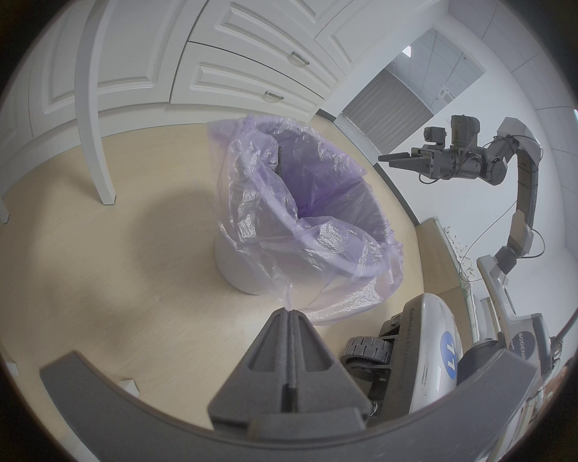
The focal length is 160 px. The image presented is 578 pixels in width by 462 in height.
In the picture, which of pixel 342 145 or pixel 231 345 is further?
pixel 342 145

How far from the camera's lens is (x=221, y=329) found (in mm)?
229

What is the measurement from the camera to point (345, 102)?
1.78 meters

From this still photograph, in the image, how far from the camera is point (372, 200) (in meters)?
0.23

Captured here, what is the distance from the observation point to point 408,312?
262 millimetres

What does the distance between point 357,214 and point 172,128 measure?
0.58 meters

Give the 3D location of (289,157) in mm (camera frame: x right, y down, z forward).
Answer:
(1, -120, 238)

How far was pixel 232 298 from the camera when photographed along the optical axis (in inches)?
10.50

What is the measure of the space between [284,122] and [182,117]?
453mm

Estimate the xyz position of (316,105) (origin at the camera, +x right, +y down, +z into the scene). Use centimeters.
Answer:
(15.7, -71.9, 73.4)

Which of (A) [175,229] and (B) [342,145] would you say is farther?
(B) [342,145]

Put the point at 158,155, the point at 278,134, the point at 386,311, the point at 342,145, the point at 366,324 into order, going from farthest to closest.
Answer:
1. the point at 342,145
2. the point at 386,311
3. the point at 366,324
4. the point at 158,155
5. the point at 278,134

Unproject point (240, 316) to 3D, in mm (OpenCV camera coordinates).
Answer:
(-90, 156, 257)

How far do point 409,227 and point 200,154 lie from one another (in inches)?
79.20

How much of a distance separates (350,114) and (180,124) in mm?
5737

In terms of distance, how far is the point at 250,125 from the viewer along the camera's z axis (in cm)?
12.0

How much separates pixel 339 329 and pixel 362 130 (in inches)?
230.52

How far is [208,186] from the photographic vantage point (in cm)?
35.5

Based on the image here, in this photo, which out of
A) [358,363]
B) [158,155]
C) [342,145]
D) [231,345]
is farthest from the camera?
[342,145]

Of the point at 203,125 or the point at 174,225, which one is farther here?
the point at 203,125

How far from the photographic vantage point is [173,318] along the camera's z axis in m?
0.19

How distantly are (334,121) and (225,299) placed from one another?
3.00m

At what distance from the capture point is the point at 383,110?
3796 millimetres
